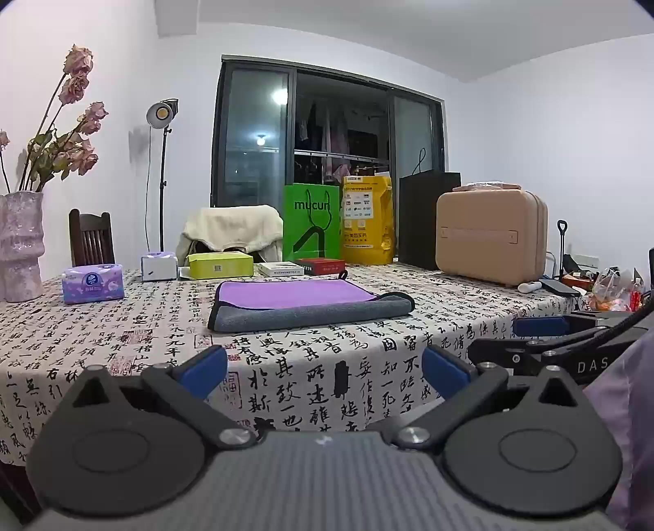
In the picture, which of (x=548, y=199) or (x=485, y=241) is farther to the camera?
(x=548, y=199)

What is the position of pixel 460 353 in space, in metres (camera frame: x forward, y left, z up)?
(0.397, -0.193, -0.114)

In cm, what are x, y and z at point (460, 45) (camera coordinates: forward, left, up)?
(233.0, -142.9, 242.0)

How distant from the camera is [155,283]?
679mm

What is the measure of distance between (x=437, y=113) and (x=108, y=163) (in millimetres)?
3160

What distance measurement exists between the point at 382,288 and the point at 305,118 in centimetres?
288.6

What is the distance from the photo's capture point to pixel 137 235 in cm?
177.9

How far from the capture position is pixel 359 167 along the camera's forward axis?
11.475 feet

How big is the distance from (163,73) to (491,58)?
3286 mm

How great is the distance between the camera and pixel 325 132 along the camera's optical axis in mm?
3167

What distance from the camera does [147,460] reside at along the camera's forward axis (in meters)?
0.044

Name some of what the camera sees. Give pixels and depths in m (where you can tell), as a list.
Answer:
- green bag (312, 228): 0.983 m
- yellow bag (368, 220): 1.031 m
- yellow-green box (220, 264): 0.760 m
- table (122, 351): 0.285 m
- tan case (490, 239): 0.676 m
- towel (302, 302)

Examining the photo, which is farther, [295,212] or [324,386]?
[295,212]

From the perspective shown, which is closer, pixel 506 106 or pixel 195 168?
pixel 195 168

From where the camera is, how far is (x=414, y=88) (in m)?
2.720

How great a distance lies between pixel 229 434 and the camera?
0.191 ft

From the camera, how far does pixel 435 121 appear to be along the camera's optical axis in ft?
9.615

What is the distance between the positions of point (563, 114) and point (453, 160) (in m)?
1.406
